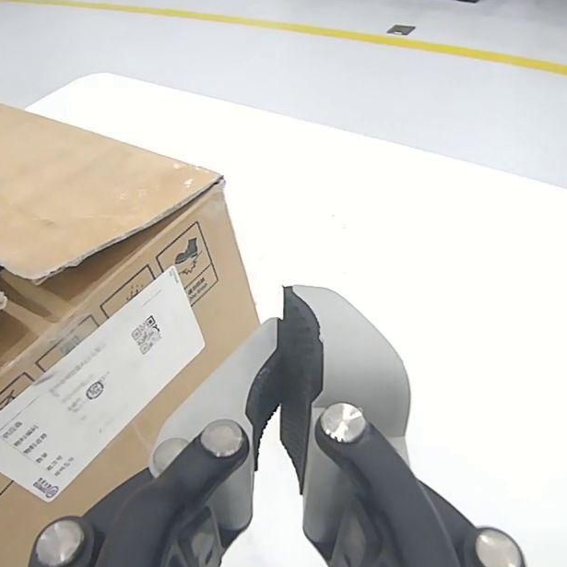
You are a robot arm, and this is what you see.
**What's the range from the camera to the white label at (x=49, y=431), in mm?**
223 mm.

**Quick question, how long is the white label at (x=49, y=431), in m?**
0.127 m.

